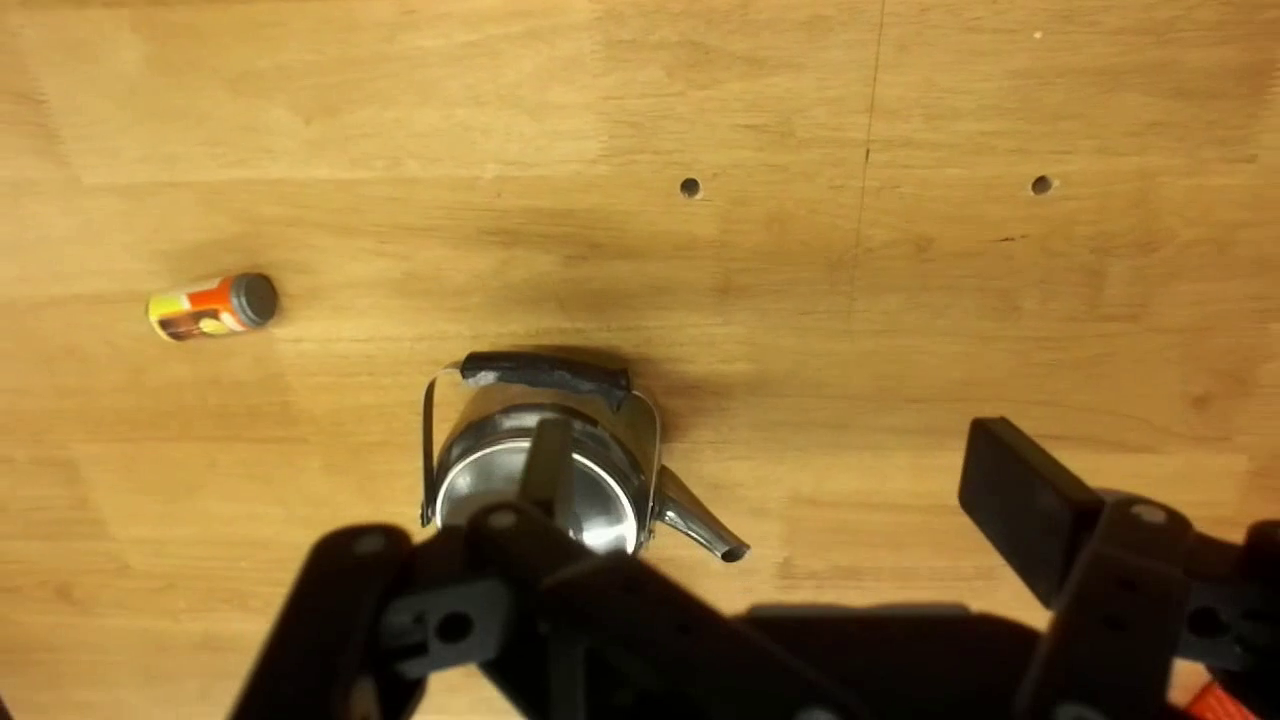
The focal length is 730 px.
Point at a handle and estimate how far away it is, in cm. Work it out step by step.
Position in the image: (508, 366)
Edge pixels: (463, 361), (630, 392)
Size in pixels = √((630 - 463)² + (392 - 361)²) = 170 px
Actual size ≈ 7.5 cm
Depth = focal length · actual size / size in pixels = 730 · 7.5 / 170 = 32.2 cm
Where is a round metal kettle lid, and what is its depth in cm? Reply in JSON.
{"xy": [482, 478], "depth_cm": 32.7}
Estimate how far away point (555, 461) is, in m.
0.136
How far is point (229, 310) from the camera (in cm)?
36.1
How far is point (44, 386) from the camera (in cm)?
42.5
